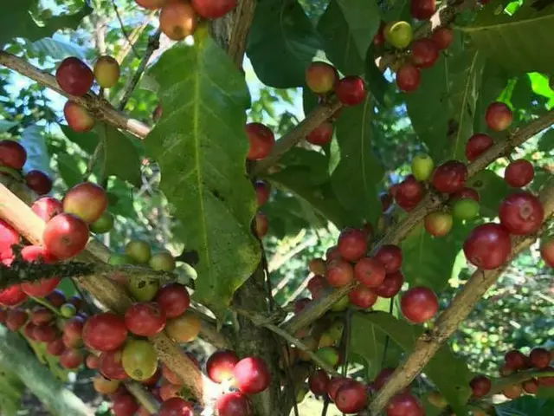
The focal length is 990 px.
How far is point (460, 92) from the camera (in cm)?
46.2
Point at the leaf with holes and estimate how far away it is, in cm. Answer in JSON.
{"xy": [207, 163], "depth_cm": 30.8}
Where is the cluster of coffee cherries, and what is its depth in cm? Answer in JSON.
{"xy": [82, 84], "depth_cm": 35.5}
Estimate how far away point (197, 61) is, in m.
0.309
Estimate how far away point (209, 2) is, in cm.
30.0
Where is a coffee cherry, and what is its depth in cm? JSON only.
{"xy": [521, 213], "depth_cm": 33.5}
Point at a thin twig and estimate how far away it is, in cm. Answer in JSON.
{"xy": [140, 68], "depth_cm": 34.4}
